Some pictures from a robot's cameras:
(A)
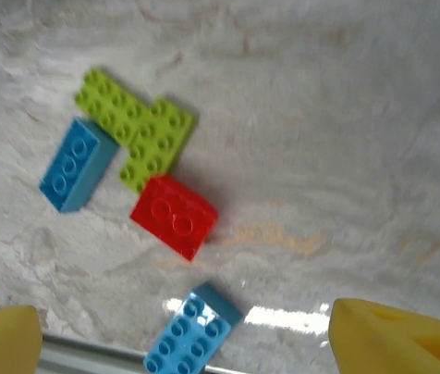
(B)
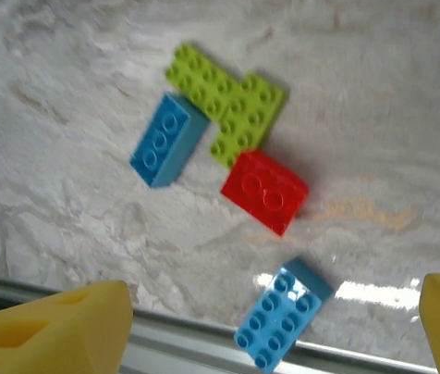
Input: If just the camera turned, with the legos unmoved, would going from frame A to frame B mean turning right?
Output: No
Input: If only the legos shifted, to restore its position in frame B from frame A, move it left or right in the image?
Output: Right
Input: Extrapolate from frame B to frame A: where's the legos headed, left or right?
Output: Left
